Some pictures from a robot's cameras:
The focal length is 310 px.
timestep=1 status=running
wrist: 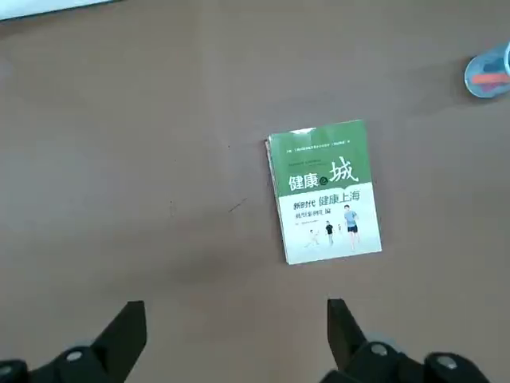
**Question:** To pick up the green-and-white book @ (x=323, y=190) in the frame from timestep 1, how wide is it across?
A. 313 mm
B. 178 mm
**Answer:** B

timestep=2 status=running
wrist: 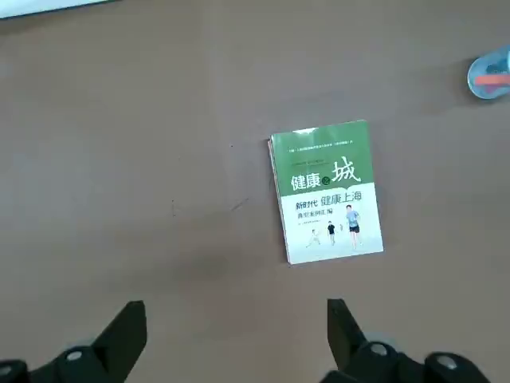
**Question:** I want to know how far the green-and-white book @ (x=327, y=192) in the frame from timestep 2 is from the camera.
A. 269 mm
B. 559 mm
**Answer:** B

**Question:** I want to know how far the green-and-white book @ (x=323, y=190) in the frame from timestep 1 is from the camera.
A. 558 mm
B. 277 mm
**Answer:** A

